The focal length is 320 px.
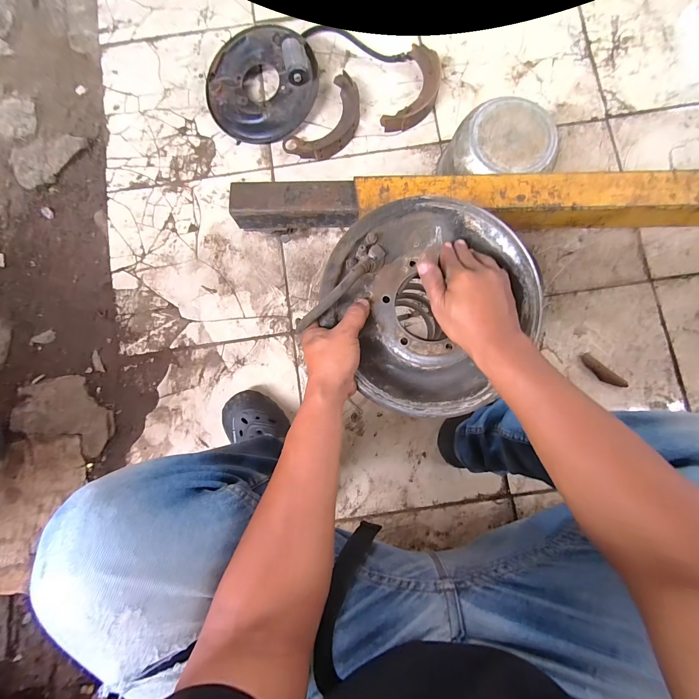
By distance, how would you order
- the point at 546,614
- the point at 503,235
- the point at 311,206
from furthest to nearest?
the point at 311,206 → the point at 503,235 → the point at 546,614

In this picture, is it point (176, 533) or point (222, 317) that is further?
point (222, 317)

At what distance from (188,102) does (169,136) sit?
94mm

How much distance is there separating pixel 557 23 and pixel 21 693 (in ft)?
5.904

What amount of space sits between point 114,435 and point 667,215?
45.51 inches

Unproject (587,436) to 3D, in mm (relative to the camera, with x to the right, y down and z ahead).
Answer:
(189, 69, 252)

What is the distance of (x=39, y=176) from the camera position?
0.734 meters

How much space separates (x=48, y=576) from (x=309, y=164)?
802mm

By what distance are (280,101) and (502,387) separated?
80.5cm

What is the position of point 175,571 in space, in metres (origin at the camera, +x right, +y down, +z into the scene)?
(-0.133, 0.169, 0.242)

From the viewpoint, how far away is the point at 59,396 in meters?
0.695

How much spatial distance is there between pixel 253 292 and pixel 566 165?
0.780 m

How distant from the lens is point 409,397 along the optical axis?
38.7 cm

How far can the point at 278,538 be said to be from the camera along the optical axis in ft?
0.854

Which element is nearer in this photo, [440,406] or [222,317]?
[440,406]

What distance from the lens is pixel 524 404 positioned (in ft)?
0.954

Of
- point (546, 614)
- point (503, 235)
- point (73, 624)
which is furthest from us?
point (503, 235)

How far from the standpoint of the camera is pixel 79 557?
21.8 cm

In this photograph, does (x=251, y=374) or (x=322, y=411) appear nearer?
(x=322, y=411)

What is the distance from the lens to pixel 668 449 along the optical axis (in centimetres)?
30.9

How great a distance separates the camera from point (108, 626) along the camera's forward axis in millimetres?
217

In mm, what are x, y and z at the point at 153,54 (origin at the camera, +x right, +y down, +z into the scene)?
(-484, -728, 785)

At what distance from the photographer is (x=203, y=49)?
0.775 metres
